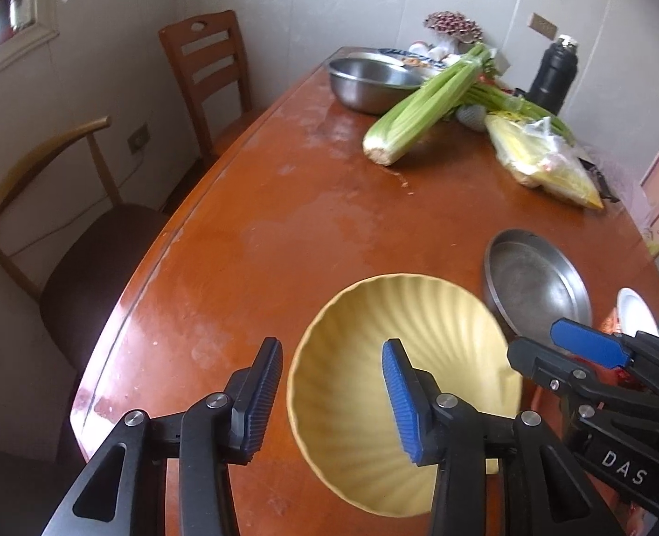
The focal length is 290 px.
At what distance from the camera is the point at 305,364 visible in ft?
0.50

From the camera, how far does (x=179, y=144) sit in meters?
1.07

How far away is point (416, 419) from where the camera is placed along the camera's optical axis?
0.07m

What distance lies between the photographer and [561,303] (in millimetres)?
222

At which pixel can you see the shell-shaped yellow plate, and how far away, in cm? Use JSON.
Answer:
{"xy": [369, 372], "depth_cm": 17.1}

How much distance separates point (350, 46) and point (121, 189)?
0.98 meters

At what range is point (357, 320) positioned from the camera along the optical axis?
18.0cm

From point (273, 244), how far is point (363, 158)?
163 millimetres

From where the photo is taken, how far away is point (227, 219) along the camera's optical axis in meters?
0.24

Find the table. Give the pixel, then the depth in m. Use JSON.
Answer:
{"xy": [257, 213], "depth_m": 0.252}

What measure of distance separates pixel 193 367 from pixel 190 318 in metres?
0.04

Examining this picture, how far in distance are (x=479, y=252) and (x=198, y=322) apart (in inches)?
9.91

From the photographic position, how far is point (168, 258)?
0.21 meters

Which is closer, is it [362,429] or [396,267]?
[362,429]

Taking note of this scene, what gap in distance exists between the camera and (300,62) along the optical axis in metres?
0.91

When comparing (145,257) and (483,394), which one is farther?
(145,257)

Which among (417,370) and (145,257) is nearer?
(417,370)

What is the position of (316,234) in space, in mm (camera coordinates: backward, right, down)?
(-243, -11, -28)

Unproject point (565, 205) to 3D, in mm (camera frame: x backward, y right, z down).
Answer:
(-342, 381, -103)
